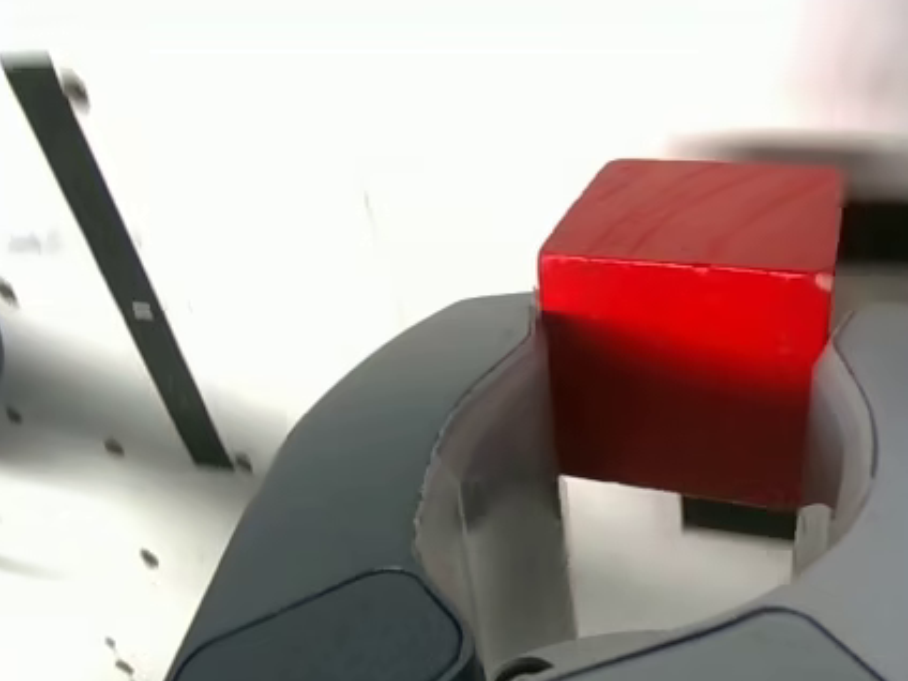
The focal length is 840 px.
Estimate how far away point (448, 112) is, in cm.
20.0
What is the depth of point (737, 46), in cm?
17.0
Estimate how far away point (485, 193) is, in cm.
20.9
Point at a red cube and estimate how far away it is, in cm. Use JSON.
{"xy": [686, 270], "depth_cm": 10.8}
